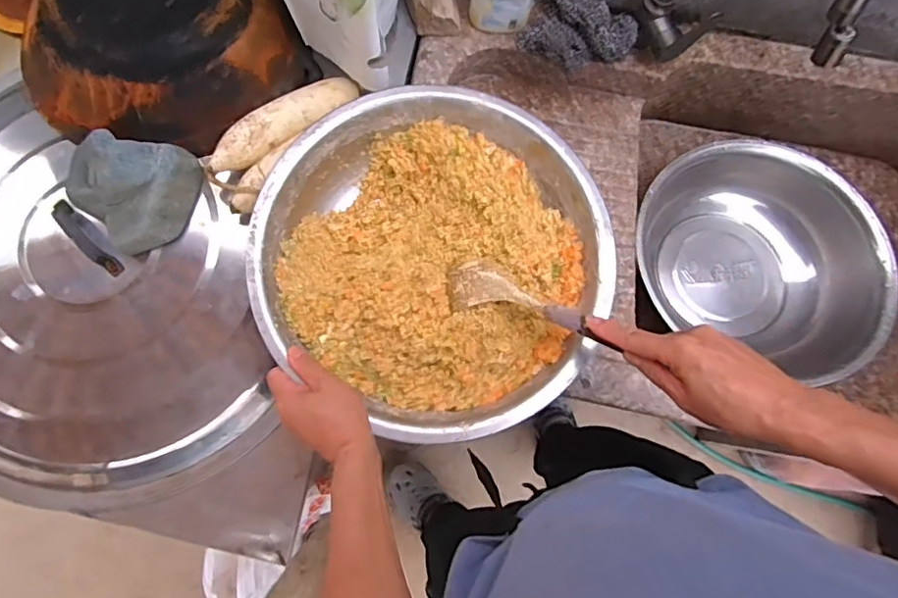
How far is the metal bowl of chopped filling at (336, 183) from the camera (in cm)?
63.2
